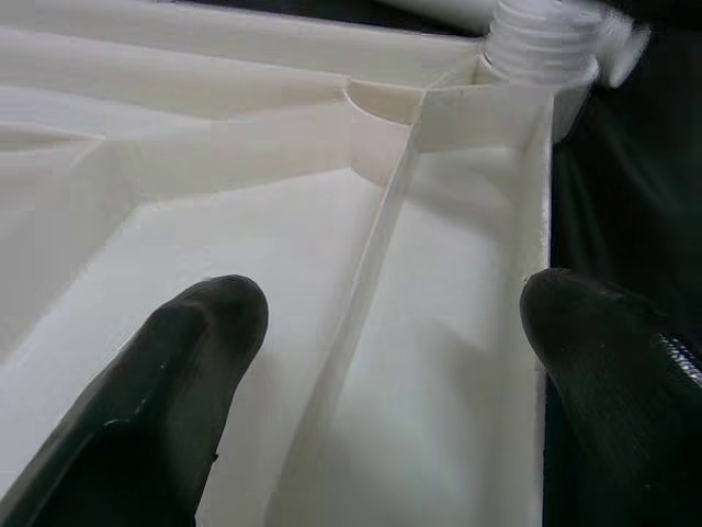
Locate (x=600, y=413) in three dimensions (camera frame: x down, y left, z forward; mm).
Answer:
(25, -41, 75)

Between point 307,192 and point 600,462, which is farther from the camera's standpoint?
point 307,192

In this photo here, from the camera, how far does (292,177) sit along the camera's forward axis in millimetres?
203

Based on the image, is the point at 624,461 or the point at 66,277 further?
the point at 66,277

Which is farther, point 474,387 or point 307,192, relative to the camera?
point 307,192

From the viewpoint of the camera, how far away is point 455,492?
0.354 ft

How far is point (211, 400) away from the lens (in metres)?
0.074

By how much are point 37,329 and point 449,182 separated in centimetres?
16.3

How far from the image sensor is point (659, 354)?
2.50 inches

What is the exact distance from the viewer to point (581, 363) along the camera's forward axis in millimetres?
81

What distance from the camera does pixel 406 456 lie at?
11.4cm

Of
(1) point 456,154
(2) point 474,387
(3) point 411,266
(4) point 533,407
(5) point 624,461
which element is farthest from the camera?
(1) point 456,154

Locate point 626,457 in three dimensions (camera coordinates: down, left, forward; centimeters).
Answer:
(2.9, -4.0, 6.8)

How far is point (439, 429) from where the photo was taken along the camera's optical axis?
11.9 centimetres

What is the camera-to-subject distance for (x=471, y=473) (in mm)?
110

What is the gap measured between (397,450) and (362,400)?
16 mm

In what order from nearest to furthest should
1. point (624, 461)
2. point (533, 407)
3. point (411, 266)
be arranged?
1. point (624, 461)
2. point (533, 407)
3. point (411, 266)

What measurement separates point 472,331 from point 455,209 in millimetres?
62

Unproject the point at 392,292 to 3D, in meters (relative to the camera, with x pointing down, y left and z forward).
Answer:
(0.009, -0.011, 0.152)

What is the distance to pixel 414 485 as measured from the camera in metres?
0.109

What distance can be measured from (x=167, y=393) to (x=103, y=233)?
0.138 metres
